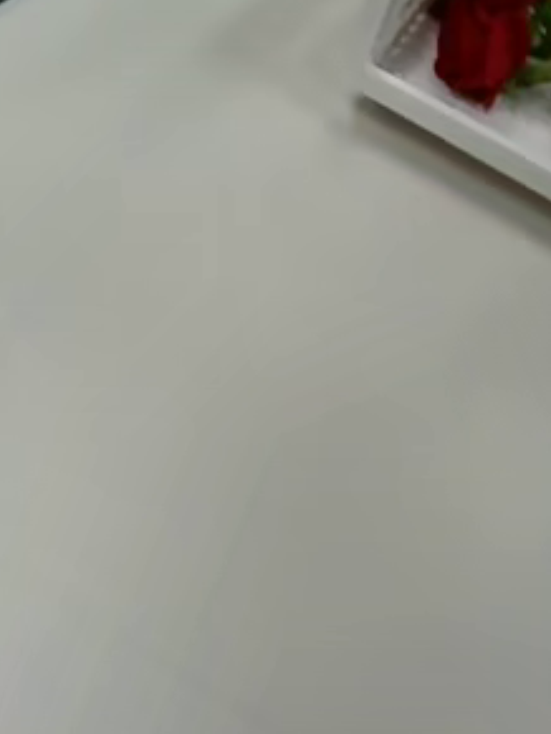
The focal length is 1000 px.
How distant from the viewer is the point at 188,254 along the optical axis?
60.3 centimetres

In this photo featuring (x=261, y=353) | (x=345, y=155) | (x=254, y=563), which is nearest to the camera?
(x=254, y=563)

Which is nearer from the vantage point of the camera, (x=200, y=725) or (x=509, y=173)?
(x=200, y=725)

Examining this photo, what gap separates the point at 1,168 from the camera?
1.942 feet

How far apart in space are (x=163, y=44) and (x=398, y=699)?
1.613ft

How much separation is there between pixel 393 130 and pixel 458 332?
200mm

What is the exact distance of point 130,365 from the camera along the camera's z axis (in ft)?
1.761

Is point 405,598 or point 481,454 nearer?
point 405,598

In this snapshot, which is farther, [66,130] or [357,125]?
[357,125]

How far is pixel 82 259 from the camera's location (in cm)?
57.1

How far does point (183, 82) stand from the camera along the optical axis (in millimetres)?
708

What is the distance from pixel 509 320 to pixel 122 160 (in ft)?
0.907

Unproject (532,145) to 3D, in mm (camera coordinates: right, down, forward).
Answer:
(209, -181, 803)

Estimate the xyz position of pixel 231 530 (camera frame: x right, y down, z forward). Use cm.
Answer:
(-2.2, 8.0, 49.8)

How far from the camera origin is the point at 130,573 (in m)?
0.465

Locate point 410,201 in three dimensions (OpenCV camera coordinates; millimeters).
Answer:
(97, -120, 712)

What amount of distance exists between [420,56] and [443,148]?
0.113m

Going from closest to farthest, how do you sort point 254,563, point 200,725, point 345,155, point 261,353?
point 200,725 < point 254,563 < point 261,353 < point 345,155

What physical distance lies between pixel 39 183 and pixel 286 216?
164 millimetres

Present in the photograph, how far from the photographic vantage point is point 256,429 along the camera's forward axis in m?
0.540

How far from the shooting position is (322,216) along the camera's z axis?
0.668m

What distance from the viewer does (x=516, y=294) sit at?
68.8 cm

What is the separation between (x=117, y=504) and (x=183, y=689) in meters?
0.092
